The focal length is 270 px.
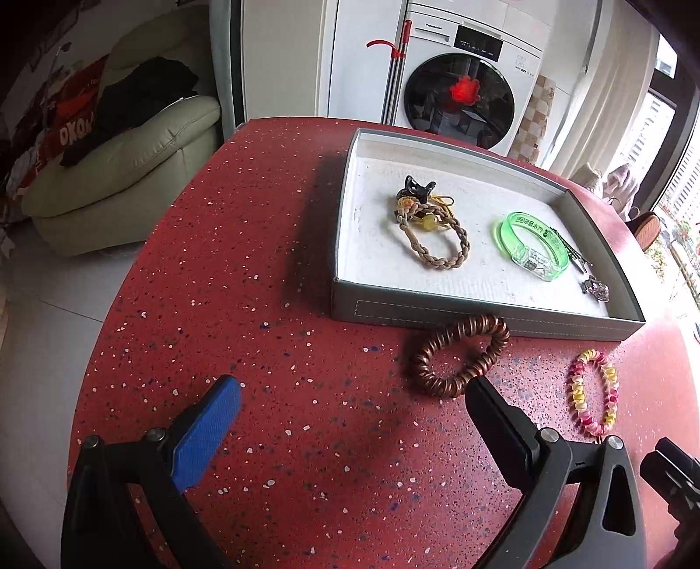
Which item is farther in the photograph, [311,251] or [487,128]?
[487,128]

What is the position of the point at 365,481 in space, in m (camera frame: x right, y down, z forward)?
(0.006, 0.087, 0.108)

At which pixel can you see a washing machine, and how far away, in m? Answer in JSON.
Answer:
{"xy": [463, 87], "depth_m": 0.787}

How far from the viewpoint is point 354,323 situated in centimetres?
15.7

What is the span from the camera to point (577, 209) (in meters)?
0.243

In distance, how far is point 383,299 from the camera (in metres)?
0.133

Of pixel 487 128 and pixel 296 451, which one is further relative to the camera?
pixel 487 128

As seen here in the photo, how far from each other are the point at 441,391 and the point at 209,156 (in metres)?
1.052

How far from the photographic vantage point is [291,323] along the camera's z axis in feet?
0.503

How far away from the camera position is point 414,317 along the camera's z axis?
14.4 centimetres

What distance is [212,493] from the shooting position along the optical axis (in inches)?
3.76

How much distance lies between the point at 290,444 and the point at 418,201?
194mm

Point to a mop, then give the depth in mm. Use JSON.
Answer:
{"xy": [396, 74], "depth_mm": 666}

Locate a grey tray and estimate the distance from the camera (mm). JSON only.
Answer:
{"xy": [438, 313], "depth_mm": 139}

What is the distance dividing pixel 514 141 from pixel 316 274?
137.8 cm

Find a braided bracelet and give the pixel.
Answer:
[438, 242]

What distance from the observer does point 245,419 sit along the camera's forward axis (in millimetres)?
120

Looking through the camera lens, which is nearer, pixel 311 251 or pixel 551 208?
pixel 311 251

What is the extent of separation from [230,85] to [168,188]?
0.422m

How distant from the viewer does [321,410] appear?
0.417 ft

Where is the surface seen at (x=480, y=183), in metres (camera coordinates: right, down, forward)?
(0.149, -0.135, 0.270)

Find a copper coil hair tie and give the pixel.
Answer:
(454, 354)

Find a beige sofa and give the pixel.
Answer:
(131, 152)
